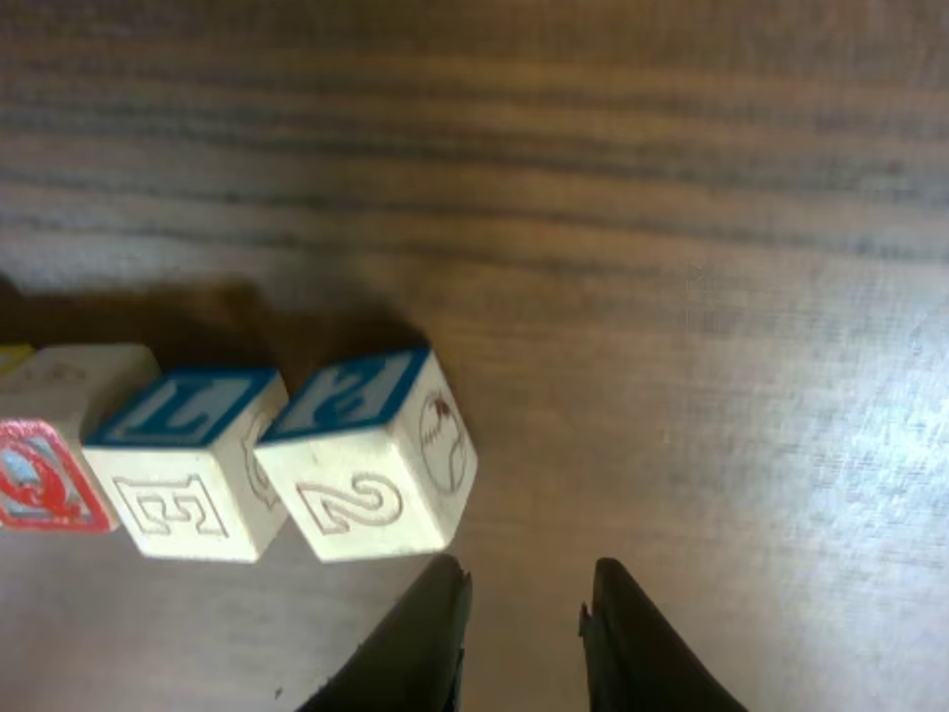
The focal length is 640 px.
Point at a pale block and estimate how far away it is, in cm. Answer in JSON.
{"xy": [192, 493], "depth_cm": 12.7}
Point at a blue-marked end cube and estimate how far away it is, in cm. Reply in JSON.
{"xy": [354, 392], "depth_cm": 12.8}
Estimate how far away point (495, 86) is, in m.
0.108
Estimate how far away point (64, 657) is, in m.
0.228
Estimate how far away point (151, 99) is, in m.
0.119
